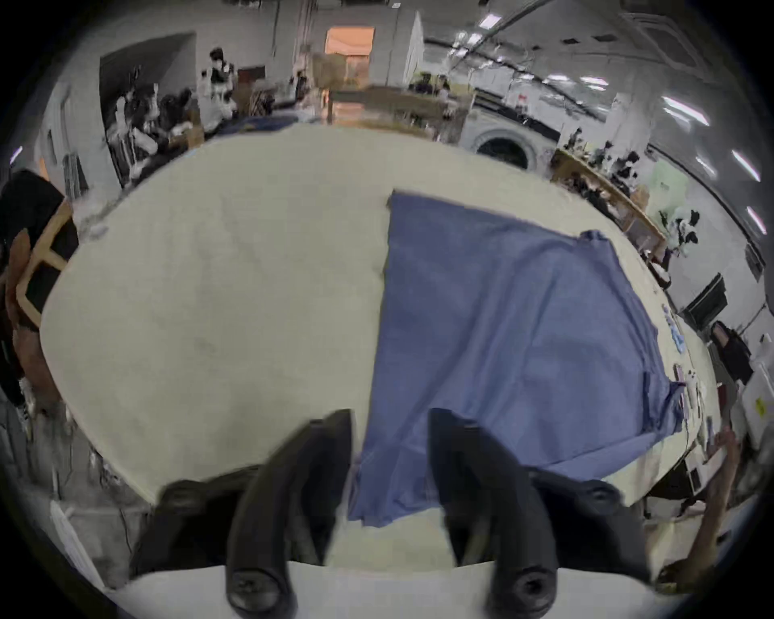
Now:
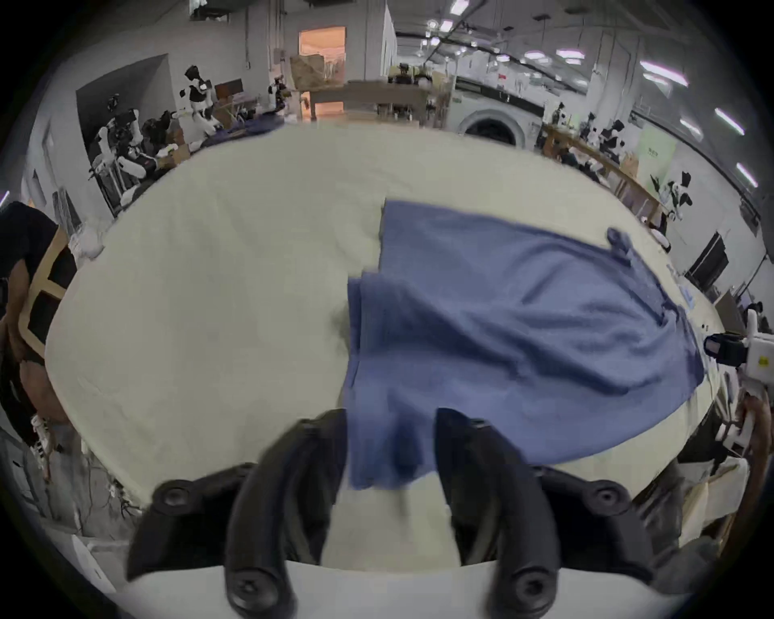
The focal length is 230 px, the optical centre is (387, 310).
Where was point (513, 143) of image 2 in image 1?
[524, 166]
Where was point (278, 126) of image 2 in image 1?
[292, 124]
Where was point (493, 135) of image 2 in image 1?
[506, 155]
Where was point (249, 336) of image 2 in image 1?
[237, 353]
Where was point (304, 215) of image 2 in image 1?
[302, 229]
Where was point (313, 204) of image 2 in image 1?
[313, 218]
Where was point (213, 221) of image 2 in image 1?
[213, 222]
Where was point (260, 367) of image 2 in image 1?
[245, 386]
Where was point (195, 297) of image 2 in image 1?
[188, 304]
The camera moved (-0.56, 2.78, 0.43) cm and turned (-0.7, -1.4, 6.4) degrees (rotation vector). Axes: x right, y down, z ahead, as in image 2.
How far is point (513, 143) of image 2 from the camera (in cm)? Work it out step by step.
Match in image 1: (524, 166)
Lens distortion: too large to triangulate
Depth by eye ≈ 103.7 cm
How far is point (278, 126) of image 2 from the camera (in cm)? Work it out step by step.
Match in image 1: (292, 124)
Lens distortion: too large to triangulate
Depth by eye ≈ 65.5 cm
